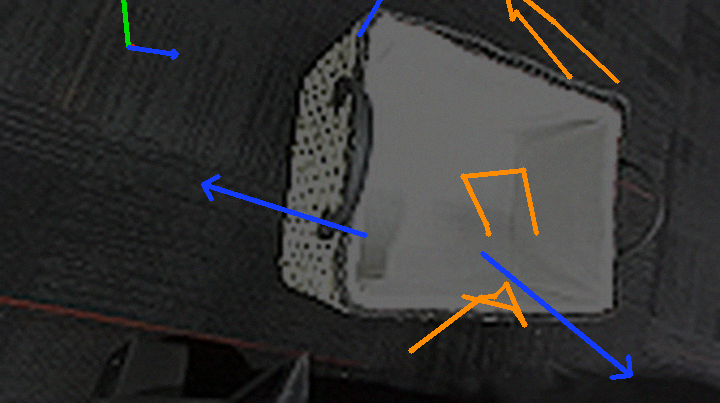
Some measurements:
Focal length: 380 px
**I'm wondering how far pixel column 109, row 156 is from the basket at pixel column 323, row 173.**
Best guess: 9.1 inches.

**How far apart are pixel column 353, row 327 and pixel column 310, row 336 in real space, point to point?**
Just about 2.4 inches.

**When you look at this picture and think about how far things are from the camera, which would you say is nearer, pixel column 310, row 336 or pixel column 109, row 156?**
Pixel column 109, row 156, by the look of it.

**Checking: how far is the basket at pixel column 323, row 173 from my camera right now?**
About 15.6 inches.

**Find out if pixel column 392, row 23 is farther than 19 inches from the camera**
No.

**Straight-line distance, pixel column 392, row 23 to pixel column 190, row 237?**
Roughly 12.4 inches in a straight line.

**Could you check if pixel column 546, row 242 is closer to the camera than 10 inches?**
No.

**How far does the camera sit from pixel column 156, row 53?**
I'd estimate 17.1 inches.

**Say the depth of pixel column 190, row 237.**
Estimated at 17.3 inches.

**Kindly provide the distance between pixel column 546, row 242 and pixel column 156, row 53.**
The distance is about 22.4 inches.

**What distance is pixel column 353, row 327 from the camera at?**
About 20.6 inches.

